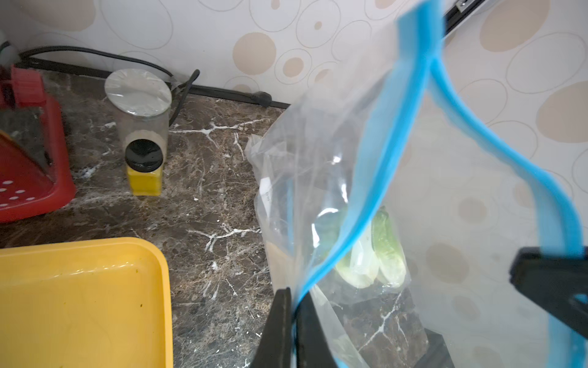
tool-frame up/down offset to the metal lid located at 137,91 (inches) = up: 3
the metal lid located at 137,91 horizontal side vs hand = left
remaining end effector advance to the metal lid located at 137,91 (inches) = 9
